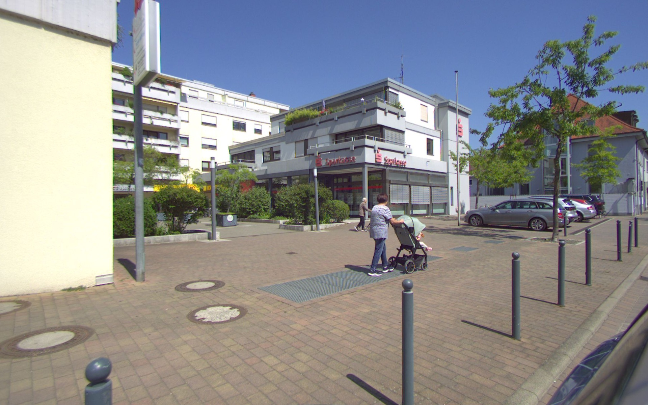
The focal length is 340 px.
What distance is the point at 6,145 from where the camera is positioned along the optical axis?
471 centimetres

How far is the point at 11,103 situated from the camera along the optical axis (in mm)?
4740

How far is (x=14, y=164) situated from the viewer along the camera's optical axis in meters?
4.77

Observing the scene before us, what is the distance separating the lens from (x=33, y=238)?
4.90 m

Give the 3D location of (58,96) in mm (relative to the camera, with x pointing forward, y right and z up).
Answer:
(5133, -4007, 1515)

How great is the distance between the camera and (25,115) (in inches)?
191

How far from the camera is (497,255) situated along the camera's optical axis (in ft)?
28.6

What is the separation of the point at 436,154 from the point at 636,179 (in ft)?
59.2

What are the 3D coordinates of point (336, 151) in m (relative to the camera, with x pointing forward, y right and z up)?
(26.10, 1.31, 3.56)

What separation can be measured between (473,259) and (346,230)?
8.07m

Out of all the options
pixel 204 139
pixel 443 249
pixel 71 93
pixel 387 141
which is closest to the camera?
pixel 71 93

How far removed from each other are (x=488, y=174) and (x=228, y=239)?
16050mm

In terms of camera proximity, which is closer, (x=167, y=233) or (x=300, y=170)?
(x=167, y=233)

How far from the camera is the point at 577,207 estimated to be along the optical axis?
17.3 meters

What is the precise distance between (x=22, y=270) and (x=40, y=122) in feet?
6.83

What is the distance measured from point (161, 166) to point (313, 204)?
24.0 meters

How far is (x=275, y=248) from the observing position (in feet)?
31.7

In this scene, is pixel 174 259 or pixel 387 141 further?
pixel 387 141

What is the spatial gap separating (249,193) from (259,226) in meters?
7.24

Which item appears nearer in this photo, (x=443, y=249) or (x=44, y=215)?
(x=44, y=215)

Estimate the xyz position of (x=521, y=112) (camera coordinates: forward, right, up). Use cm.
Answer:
(1195, 721, 295)

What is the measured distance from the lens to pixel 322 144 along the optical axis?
26149 millimetres

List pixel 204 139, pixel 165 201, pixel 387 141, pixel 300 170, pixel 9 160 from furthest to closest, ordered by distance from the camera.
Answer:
pixel 204 139, pixel 300 170, pixel 387 141, pixel 165 201, pixel 9 160
